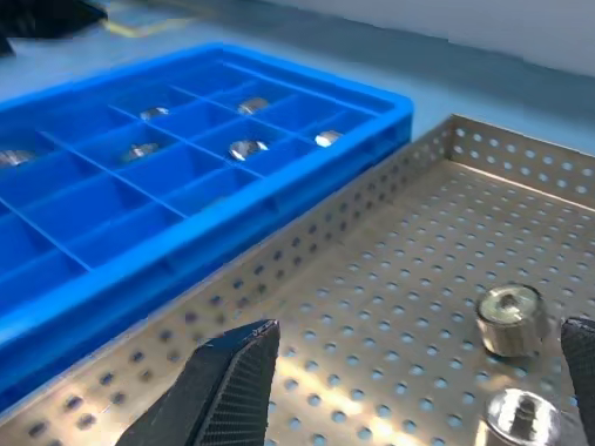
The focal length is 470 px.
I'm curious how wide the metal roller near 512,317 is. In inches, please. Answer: 1.4
